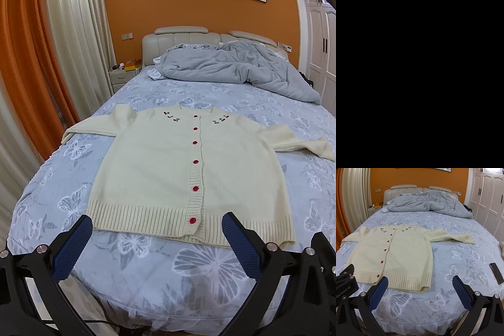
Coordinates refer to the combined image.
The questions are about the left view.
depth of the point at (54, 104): 98.9 cm
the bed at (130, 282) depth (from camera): 21.8 cm
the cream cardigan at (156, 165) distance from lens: 39.5 cm
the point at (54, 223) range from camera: 29.2 cm
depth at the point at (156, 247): 26.4 cm
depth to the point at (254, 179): 34.4 cm
